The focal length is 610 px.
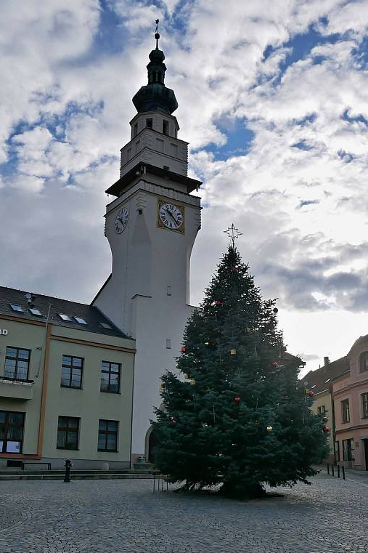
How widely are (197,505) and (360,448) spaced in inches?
1065

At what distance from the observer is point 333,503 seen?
647 inches

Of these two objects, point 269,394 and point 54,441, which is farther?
point 54,441

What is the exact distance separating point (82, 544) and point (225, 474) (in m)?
7.47

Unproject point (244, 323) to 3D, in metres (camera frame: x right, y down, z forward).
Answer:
(1.92, 1.47, 19.12)

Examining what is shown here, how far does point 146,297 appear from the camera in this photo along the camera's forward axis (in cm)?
3904

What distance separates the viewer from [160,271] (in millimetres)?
40449

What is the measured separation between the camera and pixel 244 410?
54.7ft

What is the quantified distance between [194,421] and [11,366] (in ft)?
54.9

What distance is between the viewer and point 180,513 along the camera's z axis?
1376cm

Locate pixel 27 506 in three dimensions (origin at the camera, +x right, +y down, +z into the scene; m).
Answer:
(-3.69, 5.44, 14.33)

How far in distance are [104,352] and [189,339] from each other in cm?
1654

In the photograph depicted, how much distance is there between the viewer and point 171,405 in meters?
18.8

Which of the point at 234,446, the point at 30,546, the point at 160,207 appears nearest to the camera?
the point at 30,546

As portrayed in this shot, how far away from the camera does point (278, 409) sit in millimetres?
16979

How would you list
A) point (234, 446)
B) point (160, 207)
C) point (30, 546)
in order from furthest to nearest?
point (160, 207) > point (234, 446) > point (30, 546)

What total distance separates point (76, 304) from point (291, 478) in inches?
1039

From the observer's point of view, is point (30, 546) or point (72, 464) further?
point (72, 464)

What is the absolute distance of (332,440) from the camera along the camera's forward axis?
47.5m

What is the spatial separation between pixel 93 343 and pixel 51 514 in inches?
864

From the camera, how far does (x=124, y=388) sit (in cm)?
3579

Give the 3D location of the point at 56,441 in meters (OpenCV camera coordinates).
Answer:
(-6.72, 8.71, 32.04)

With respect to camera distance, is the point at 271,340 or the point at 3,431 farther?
the point at 3,431
